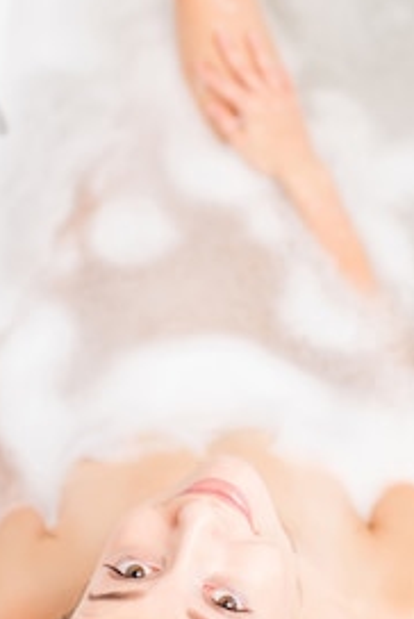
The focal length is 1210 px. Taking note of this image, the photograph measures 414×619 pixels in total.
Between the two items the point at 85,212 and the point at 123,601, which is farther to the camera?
the point at 85,212

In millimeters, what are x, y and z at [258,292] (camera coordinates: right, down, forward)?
(63, -21, 1479)

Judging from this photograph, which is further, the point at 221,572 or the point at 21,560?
the point at 21,560

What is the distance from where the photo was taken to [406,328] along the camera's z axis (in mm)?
1442

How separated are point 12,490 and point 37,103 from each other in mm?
585

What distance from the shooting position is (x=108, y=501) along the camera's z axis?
1260mm

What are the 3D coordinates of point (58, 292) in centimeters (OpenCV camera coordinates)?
(-18, -2, 151)

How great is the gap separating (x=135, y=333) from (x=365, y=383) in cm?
28

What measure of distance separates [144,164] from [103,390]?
0.34 metres

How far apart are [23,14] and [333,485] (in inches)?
34.0

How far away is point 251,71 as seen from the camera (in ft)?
5.19

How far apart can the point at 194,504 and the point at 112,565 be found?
0.08m

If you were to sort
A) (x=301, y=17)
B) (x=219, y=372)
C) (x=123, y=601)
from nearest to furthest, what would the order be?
(x=123, y=601) → (x=219, y=372) → (x=301, y=17)

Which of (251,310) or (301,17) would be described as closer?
(251,310)

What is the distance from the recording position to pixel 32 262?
1.54m

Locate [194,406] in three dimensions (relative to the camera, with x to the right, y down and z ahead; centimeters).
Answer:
(-1, 11, 141)

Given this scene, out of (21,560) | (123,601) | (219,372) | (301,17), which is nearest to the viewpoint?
(123,601)

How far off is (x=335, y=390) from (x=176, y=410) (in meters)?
0.19

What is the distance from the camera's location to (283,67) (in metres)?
1.65

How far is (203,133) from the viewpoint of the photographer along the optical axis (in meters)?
1.62

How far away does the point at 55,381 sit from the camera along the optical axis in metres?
1.44

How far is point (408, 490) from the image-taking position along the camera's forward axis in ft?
4.28

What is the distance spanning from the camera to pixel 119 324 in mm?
1472
